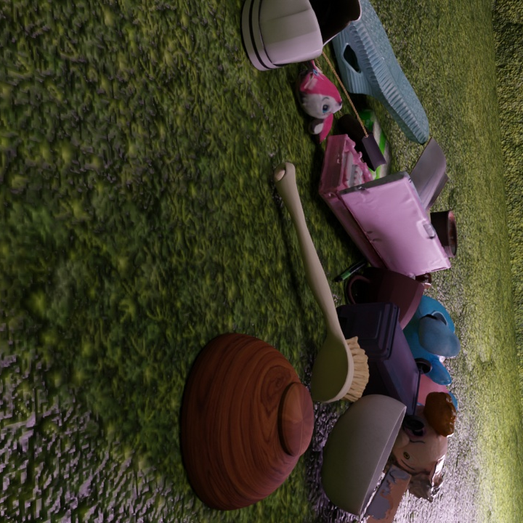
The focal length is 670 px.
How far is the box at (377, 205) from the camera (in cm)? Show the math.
Edges: (430, 139), (430, 272)
Real span parallel to the image plane: about 17.3 cm
Span in pixels = 272 - 139 = 133 px
Depth = focal length * real span / span in pixels = 670 * 17.3 / 133 = 87.2 cm
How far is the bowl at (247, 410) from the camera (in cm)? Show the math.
Edges: (239, 333), (239, 509)
Real span parallel to the image plane: about 14.8 cm
Span in pixels = 509 - 333 = 176 px
Depth = focal length * real span / span in pixels = 670 * 14.8 / 176 = 56.3 cm
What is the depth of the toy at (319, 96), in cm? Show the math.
Edges: (307, 62), (330, 130)
Real span parallel to the image plane: about 8.5 cm
Span in pixels = sqrt((330 - 307)^2 + (130 - 62)^2) = 72 px
Depth = focal length * real span / span in pixels = 670 * 8.5 / 72 = 79.1 cm
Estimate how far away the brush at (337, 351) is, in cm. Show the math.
Edges: (292, 163), (333, 402)
Real span parallel to the image plane: about 26.0 cm
Span in pixels = sqrt((333 - 292)^2 + (402 - 163)^2) = 242 px
Depth = focal length * real span / span in pixels = 670 * 26.0 / 242 = 72.0 cm
